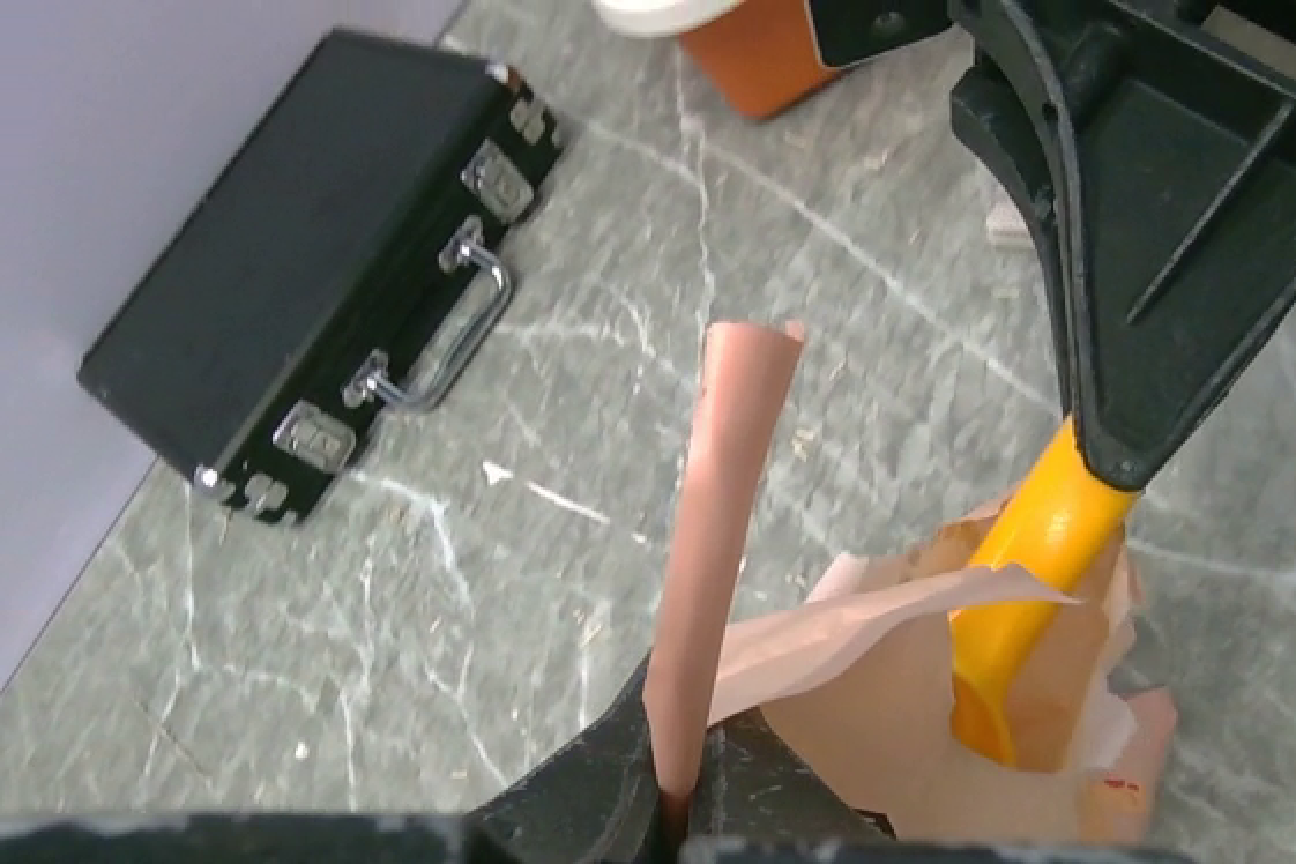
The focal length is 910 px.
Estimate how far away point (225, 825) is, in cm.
3.5
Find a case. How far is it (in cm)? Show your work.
Location: (301, 255)
Edge pixels: (187, 479), (499, 63)
Apparent size = sqrt((499 - 187)^2 + (479 - 63)^2) = 520 px
Actual size ≈ 29.2 cm
Depth = focal length * actual size / apparent size = 910 * 29.2 / 520 = 51.1 cm
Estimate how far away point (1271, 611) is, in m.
0.312
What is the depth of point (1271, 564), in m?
0.318
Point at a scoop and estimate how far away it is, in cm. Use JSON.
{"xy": [1061, 511], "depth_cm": 20.0}
